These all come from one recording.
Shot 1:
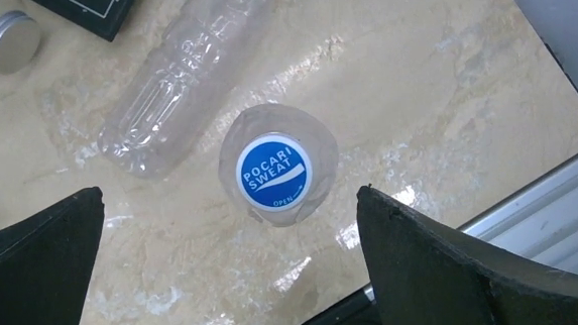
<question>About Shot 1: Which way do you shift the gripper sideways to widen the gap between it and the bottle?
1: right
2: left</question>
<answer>1</answer>
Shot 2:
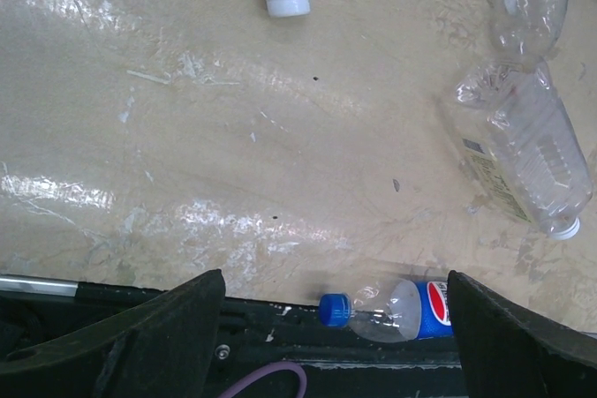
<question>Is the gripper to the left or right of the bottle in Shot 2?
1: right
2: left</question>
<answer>2</answer>
